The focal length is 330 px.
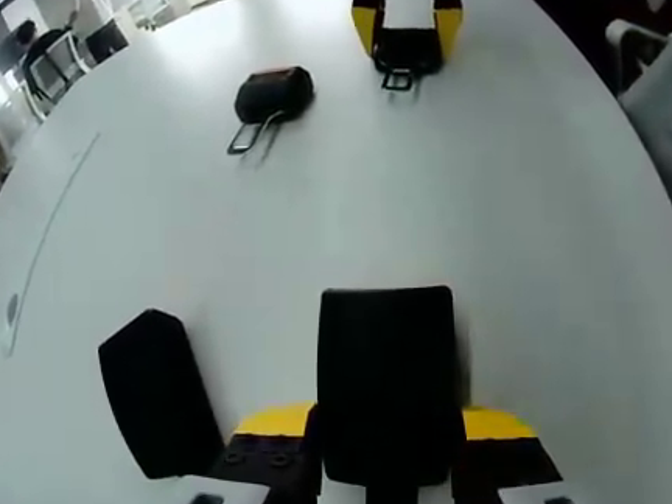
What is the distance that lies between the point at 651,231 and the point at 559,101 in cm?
11.4

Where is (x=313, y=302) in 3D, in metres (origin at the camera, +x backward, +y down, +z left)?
(-0.149, 0.023, 0.010)

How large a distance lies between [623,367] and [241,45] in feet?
1.421

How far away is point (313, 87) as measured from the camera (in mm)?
226

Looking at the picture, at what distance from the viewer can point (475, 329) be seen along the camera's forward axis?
127mm

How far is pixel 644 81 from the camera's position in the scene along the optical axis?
15.0 cm

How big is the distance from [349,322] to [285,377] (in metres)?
0.048

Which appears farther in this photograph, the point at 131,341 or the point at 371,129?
the point at 371,129

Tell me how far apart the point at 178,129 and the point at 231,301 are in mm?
181

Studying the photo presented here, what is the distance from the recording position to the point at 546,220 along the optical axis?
14.1 centimetres

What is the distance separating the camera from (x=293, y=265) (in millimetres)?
161

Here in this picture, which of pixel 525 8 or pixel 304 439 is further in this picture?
pixel 525 8

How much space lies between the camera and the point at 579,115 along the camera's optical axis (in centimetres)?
16.8

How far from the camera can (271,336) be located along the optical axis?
146 millimetres

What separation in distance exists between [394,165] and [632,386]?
0.553 ft

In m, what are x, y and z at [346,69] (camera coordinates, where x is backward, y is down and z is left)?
(-0.236, -0.146, -0.004)

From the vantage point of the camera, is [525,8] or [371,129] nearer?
[371,129]

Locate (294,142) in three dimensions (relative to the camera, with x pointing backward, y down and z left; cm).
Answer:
(-20.3, -7.0, 2.8)

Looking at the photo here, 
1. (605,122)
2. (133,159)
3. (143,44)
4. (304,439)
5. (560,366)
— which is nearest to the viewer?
(304,439)

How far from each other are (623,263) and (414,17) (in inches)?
11.82

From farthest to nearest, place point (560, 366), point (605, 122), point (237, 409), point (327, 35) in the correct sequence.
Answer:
point (327, 35) → point (605, 122) → point (237, 409) → point (560, 366)

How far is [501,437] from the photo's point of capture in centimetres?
7.2

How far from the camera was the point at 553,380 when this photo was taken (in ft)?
0.353
